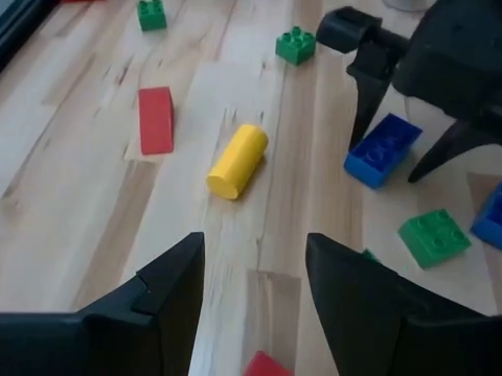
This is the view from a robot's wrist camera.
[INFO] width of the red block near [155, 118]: 1.3 in
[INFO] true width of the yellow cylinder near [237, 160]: 1.2 in
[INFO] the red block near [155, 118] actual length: 2.6 in
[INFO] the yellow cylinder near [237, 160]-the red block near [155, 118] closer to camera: the yellow cylinder
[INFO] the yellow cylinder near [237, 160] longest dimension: 2.7 in
